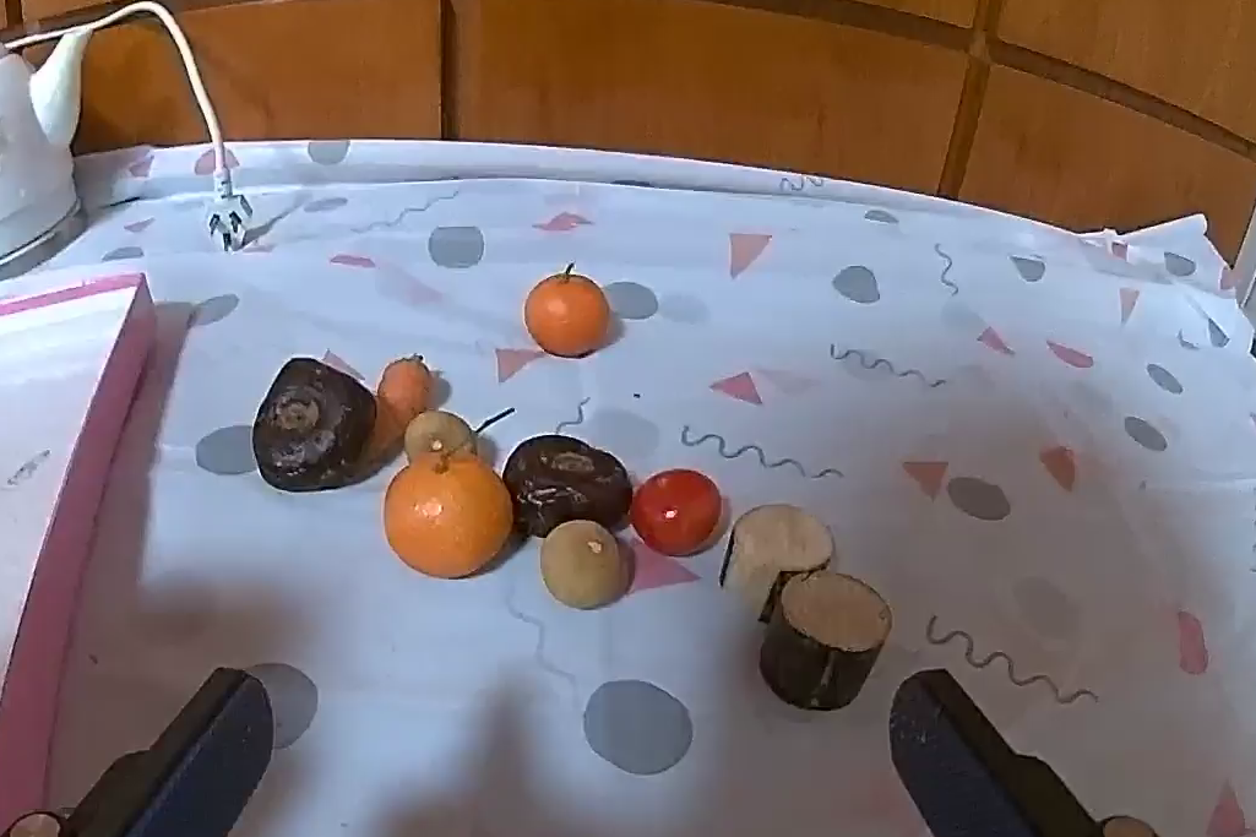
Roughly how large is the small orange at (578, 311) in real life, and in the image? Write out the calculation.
Physical size ≈ 4.0 cm
Endpoints: (527, 330), (609, 301)
Size in the image = √((609 - 527)² + (330 - 301)²) = 87 px
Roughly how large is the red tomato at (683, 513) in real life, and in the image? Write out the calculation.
Physical size ≈ 3.2 cm
Endpoints: (631, 504), (725, 521)
Size in the image = √((725 - 631)² + (521 - 504)²) = 96 px
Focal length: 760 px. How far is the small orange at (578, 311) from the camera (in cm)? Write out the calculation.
Depth = focal length · physical size / size in the image = 760 · 4.0 / 87 = 34.9 cm
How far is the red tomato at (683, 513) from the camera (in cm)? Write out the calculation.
Depth = focal length · physical size / size in the image = 760 · 3.2 / 96 = 25.3 cm
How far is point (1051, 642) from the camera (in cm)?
22.8
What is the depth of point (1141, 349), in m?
0.426
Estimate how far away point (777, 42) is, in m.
0.468
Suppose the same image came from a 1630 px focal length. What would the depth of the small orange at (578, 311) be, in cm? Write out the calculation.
Depth = focal length · physical size / size in the image = 1630 · 4.0 / 87 = 74.9 cm
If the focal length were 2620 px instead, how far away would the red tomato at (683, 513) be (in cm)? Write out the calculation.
Depth = focal length · physical size / size in the image = 2620 · 3.2 / 96 = 87.3 cm
